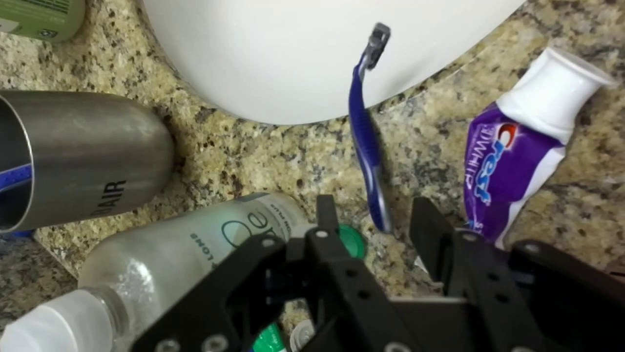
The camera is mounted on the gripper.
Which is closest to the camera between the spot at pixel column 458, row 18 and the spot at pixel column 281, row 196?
spot at pixel column 458, row 18
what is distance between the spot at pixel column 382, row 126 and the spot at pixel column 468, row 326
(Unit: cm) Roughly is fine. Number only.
15
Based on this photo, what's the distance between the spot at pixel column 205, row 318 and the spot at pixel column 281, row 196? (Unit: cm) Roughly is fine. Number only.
17
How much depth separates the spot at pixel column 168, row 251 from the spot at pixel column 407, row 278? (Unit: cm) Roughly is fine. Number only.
6
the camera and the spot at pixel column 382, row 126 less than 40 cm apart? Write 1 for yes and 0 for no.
1
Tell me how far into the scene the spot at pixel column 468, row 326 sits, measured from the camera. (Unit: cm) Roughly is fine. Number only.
9
